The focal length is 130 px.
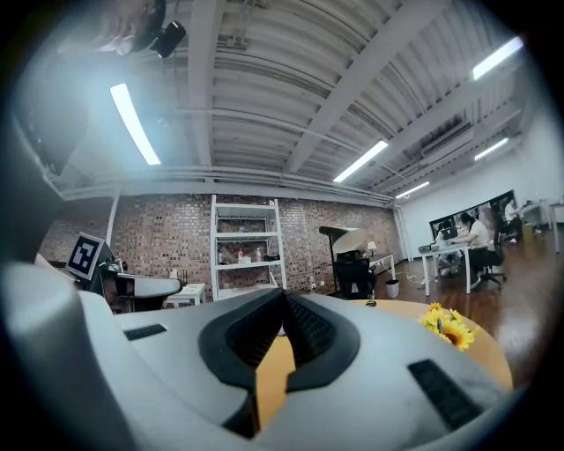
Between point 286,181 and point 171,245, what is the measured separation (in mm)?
2440

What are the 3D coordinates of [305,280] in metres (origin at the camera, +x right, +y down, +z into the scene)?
(0.466, 1.142, 2.532)

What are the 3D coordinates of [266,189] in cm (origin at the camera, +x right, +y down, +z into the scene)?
(-33.0, -72.2, 276.3)

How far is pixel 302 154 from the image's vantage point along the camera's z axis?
2.074 meters

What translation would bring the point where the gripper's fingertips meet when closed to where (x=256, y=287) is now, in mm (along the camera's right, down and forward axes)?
(-418, 987, 1916)

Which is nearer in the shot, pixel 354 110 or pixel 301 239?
pixel 354 110

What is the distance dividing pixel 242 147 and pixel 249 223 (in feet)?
4.522

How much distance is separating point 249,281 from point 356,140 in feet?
10.612

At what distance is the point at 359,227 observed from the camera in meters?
3.526

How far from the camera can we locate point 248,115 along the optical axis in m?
1.201

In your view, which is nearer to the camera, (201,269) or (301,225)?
(201,269)

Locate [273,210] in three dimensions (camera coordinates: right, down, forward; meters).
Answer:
(-0.135, -0.218, 2.094)

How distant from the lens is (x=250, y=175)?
2.324 meters

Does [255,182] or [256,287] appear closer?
[256,287]

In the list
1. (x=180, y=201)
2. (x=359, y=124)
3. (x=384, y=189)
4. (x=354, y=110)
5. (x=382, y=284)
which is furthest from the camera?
(x=384, y=189)

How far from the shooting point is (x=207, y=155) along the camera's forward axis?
5.594 ft

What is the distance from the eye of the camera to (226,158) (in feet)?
7.442

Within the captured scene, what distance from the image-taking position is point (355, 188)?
10.277 ft

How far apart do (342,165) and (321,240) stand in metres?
1.817

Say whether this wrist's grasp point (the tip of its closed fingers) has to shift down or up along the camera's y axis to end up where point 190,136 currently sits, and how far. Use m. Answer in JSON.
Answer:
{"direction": "up", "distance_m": 1.412}

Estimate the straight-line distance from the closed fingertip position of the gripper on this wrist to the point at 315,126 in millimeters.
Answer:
2207

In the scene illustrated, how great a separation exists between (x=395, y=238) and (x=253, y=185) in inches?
210.82

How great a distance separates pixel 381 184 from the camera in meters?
3.570

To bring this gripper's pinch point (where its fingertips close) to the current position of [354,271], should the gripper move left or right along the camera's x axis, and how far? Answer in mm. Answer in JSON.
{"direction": "right", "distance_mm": 990}

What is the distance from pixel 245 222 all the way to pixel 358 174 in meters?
3.008

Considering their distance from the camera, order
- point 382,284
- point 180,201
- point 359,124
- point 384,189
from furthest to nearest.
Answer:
point 384,189, point 382,284, point 180,201, point 359,124

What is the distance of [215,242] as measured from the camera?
2.026 m
